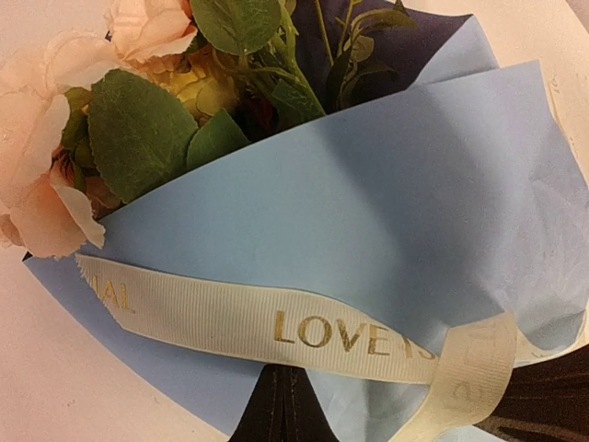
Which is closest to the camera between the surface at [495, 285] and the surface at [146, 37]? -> It's the surface at [146, 37].
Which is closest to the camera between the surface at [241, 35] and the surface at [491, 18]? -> It's the surface at [241, 35].
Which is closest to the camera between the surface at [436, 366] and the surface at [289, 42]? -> It's the surface at [436, 366].
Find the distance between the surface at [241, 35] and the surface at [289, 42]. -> Somewhere around 2.8 centimeters.
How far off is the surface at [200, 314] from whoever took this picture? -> Depth: 9.1 centimeters.
